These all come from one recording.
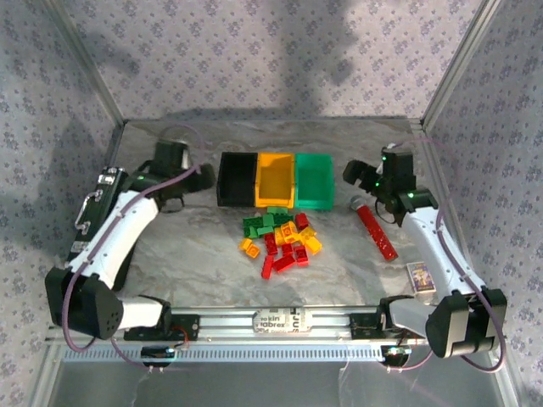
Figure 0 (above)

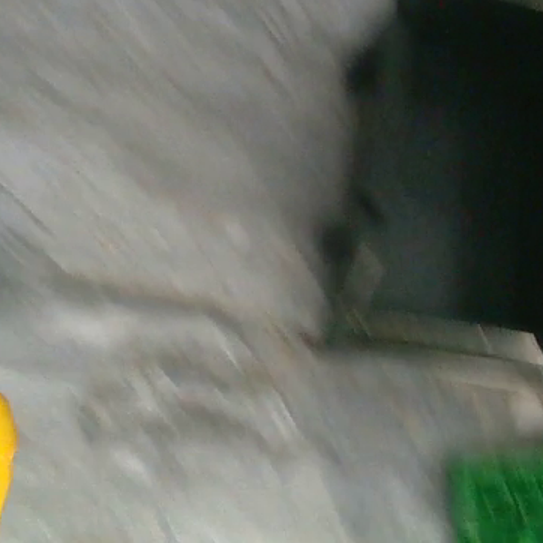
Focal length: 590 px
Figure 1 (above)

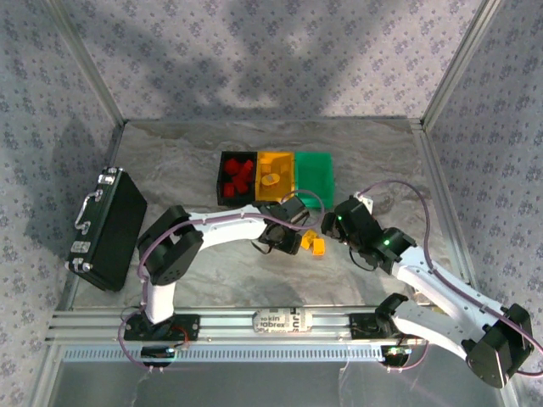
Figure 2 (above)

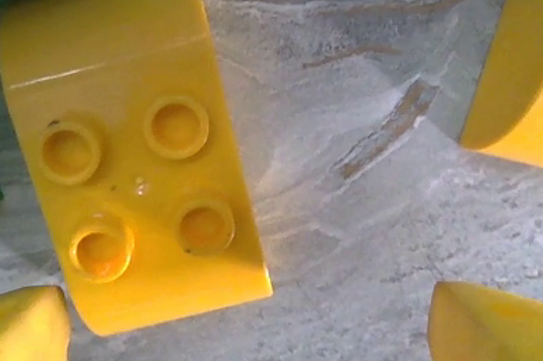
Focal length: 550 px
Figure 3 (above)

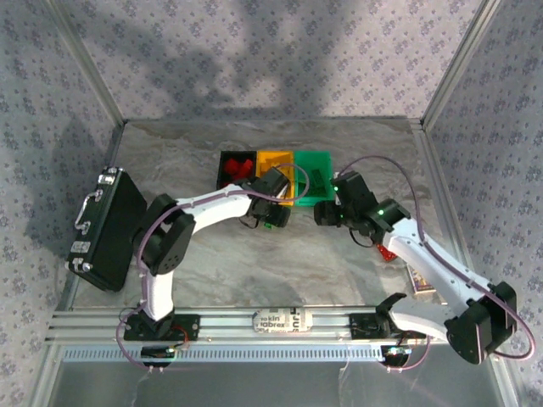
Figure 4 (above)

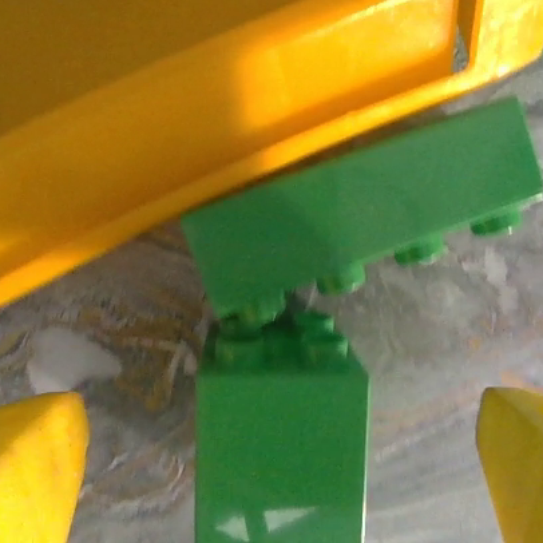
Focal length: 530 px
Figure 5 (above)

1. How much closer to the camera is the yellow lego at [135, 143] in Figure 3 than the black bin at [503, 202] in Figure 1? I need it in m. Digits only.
0.242
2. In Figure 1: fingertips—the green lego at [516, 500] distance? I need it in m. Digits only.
0.236
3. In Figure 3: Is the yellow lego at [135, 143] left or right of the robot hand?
left
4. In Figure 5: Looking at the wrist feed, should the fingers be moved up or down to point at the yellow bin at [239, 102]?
up
